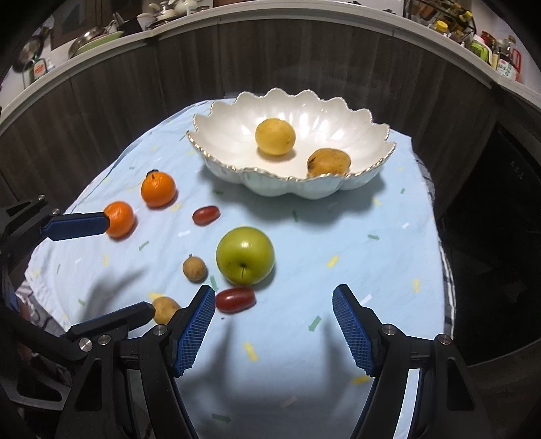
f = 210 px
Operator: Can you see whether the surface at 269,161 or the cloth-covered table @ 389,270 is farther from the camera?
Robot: The surface at 269,161 is the farther one.
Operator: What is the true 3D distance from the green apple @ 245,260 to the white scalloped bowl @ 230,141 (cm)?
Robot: Somewhere around 22.6 cm.
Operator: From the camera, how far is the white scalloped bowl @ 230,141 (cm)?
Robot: The white scalloped bowl @ 230,141 sits about 30.1 cm away.
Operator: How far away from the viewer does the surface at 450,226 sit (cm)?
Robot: The surface at 450,226 sits about 55.6 cm away.
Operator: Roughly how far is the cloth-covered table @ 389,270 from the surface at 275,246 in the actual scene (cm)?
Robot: My estimate is 11.7 cm.
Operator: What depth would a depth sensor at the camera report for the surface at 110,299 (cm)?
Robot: 15.4 cm or so.
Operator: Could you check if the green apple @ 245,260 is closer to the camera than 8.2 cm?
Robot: no
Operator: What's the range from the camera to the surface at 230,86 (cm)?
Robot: Depth: 65.0 cm.
